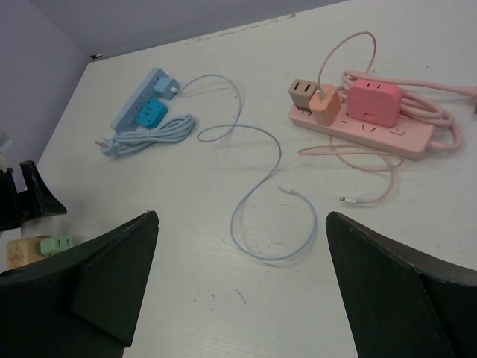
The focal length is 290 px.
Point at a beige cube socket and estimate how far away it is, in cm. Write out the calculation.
Pixel: (302, 89)
Endpoints: (296, 106), (305, 80)
Span in the image = √((305 − 296)² + (106 − 80)²) = 28 px
Actual span ≈ 4.0 cm
Depth = focal length × actual span ÷ span in the image = 290 × 4.0 ÷ 28 = 41.4 cm
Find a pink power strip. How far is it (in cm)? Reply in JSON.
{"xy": [406, 139], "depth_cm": 37.0}
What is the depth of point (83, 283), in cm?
8.3
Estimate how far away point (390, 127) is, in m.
0.384
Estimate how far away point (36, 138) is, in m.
0.799
